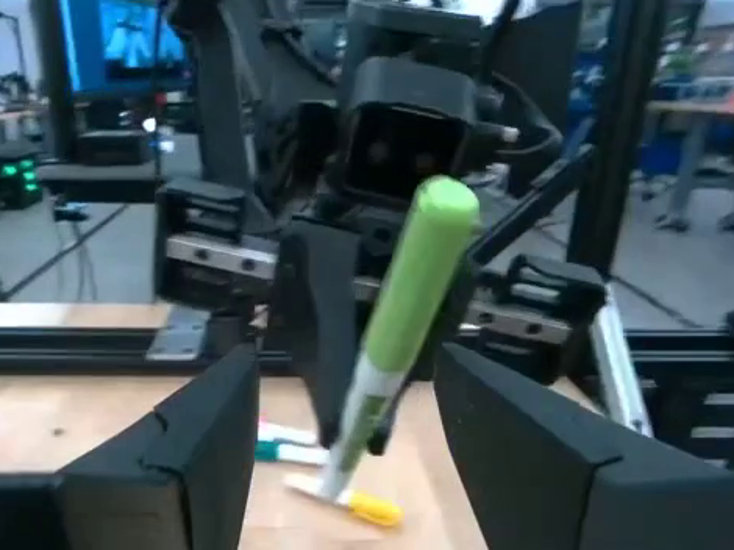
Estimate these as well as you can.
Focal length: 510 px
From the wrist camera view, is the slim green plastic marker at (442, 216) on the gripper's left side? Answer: No.
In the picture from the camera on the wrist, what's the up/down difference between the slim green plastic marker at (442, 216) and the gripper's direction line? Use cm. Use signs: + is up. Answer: 3.2
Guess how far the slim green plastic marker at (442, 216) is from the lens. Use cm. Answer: 9.9
